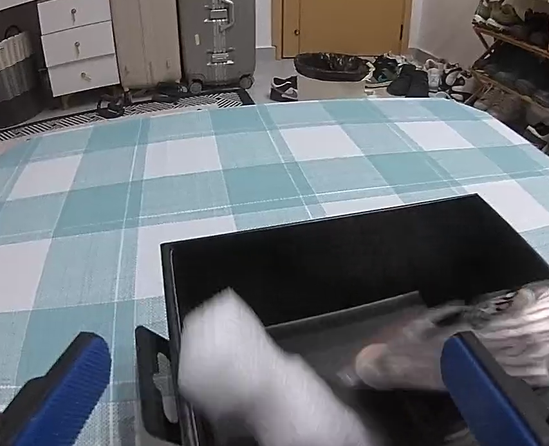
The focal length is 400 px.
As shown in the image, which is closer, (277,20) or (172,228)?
(172,228)

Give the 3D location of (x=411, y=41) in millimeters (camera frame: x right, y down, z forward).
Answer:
(905, -1197, 2303)

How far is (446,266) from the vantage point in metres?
0.224

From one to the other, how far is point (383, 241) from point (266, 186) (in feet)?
0.531

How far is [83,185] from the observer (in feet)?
1.124

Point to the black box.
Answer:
(343, 243)

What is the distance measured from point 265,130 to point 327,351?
0.291 meters

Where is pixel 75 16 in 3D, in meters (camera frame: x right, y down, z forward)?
(-0.877, -0.907, 1.406)

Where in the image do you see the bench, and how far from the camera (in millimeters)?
(215, 166), 370 millimeters

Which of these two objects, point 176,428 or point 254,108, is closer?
point 176,428

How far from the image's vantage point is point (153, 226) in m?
0.297

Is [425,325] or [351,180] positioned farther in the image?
[351,180]

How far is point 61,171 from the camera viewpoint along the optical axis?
0.367 meters

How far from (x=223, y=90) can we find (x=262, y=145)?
1489 mm

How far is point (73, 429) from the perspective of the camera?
0.082m

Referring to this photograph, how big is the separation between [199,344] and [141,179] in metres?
0.264

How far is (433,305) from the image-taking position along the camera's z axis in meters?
0.233

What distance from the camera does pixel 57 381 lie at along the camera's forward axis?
0.081 meters

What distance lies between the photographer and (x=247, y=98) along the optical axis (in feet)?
5.548
